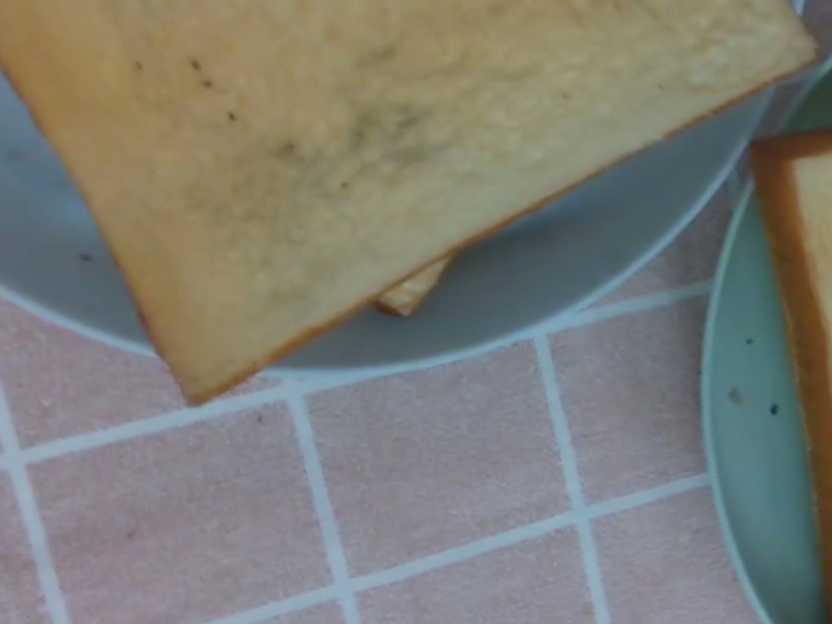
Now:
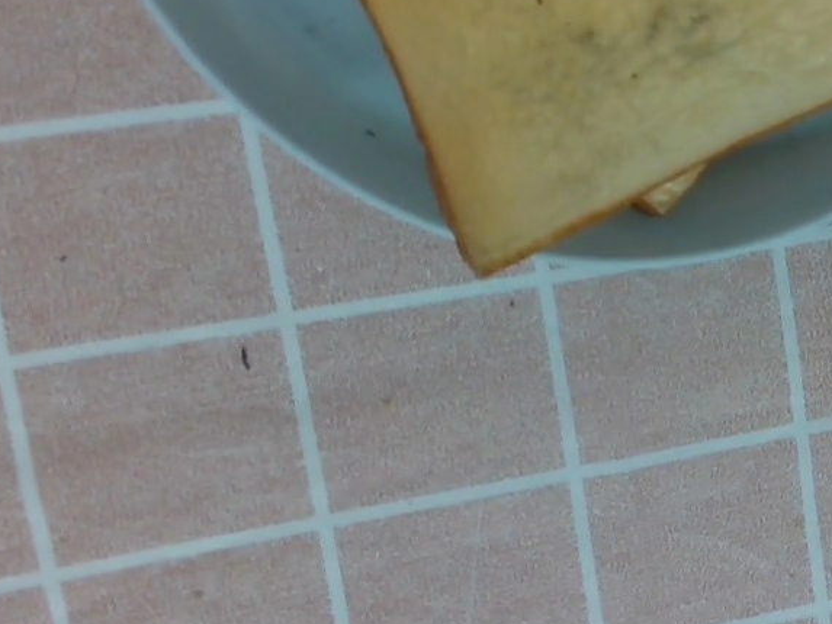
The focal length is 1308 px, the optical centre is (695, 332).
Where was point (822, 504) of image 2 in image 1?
[609, 589]
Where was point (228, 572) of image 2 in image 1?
out of view
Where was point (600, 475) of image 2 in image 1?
[372, 586]
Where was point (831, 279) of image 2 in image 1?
[596, 361]
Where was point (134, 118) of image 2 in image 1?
out of view
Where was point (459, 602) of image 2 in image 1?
out of view
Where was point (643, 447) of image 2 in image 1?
[417, 552]
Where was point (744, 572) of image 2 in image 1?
out of view
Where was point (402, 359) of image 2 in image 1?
[147, 488]
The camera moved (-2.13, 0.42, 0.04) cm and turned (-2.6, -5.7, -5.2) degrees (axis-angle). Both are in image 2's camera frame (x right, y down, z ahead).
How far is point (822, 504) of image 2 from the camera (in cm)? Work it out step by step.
Match in image 1: (609, 589)
Lens distortion: small
Corrected for the turn = (609, 589) rotated by (2.6, 5.7, 5.2) degrees = (719, 524)
Parallax in x = 719 - 822 = -103 px
Pixels from centre = 719 - 695 = 24 px
Depth = (focal length · move right - pixels from centre · move ahead) / parallax = (1308 · (-2.13) - 24 · 0.04) / (-103) = (-2786.04 - 0.96) / (-103) = -2787 / (-103) = 27.1 cm
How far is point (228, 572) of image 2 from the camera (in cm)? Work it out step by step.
Match in image 1: out of view, so can't triangulate
Depth by eye ≈ 24.4 cm
